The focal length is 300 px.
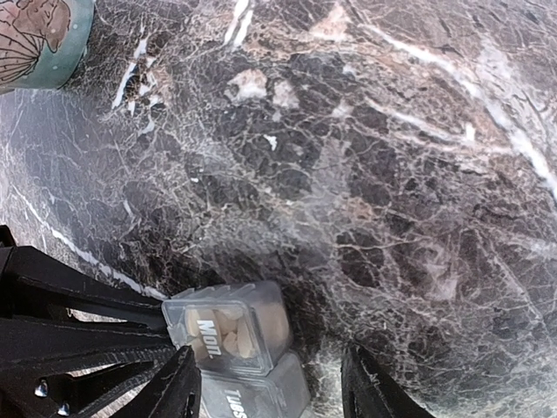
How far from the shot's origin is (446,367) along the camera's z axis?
8.0 cm

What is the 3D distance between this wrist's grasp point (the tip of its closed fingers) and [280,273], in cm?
3.1

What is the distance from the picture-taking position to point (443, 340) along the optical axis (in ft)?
0.26

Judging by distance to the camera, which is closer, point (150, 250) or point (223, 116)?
point (223, 116)

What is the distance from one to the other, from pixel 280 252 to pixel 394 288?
40 millimetres

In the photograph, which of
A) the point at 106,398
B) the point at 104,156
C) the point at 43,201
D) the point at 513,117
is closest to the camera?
the point at 513,117

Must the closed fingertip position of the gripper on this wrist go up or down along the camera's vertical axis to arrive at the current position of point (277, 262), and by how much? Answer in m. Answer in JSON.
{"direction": "up", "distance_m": 0.034}

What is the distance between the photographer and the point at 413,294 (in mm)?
84

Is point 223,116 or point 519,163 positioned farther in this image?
point 223,116

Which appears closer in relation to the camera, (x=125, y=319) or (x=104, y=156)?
(x=125, y=319)

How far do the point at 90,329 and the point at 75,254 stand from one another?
4.06 inches

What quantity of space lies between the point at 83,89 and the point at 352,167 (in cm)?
15.9

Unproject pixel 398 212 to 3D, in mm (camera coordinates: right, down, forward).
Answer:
(38, 1, 83)

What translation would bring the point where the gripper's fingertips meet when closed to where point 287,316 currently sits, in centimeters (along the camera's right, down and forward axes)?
(0.6, -1.3, 0.9)

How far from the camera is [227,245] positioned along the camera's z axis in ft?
0.36

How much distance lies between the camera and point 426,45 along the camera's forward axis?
0.07 metres

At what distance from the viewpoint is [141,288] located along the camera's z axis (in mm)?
138

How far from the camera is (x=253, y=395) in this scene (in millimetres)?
87

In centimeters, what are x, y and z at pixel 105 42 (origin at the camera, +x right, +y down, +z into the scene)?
(-9.2, -9.4, 13.1)

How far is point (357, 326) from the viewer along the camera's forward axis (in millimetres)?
93

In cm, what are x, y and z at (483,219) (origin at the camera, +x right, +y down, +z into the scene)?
(6.2, 0.3, 7.2)

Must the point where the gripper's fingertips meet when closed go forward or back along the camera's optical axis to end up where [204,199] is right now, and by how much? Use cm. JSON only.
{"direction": "forward", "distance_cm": 1.9}

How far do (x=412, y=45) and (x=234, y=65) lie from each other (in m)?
0.06

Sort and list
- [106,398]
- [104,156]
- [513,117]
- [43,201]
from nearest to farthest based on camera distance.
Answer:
1. [513,117]
2. [106,398]
3. [104,156]
4. [43,201]

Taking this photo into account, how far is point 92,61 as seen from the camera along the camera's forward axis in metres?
0.14

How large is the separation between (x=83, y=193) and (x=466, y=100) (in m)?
0.19

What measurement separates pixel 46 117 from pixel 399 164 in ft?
0.74
